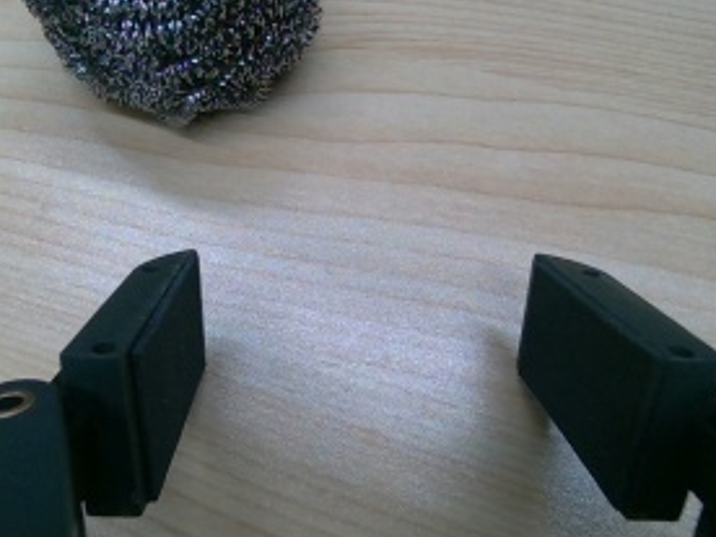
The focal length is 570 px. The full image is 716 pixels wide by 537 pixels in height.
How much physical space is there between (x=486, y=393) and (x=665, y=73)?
4.15 inches

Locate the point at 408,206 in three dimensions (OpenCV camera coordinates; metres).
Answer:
(0.011, -0.014, 0.128)

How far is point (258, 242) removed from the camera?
0.396ft

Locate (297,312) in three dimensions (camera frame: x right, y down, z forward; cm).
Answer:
(-1.2, 0.9, 11.4)

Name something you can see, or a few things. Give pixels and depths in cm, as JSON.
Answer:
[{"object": "scouring ball", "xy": [169, 29], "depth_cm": 10.9}]

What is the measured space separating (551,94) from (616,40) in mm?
31

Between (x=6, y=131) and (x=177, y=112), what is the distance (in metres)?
0.045

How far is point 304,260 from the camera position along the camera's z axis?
0.119 metres

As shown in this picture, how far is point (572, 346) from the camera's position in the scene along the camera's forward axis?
0.082 meters

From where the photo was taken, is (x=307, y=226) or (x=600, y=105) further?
(x=600, y=105)

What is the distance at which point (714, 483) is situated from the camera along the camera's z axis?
66 mm

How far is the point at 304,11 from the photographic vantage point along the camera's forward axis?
121mm

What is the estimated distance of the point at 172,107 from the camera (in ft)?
0.405

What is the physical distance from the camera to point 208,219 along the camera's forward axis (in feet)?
0.402

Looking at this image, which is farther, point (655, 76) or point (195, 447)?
point (655, 76)

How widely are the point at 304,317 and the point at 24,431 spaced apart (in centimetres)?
6.3

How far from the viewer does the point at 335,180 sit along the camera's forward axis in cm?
13.0

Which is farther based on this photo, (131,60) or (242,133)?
(242,133)
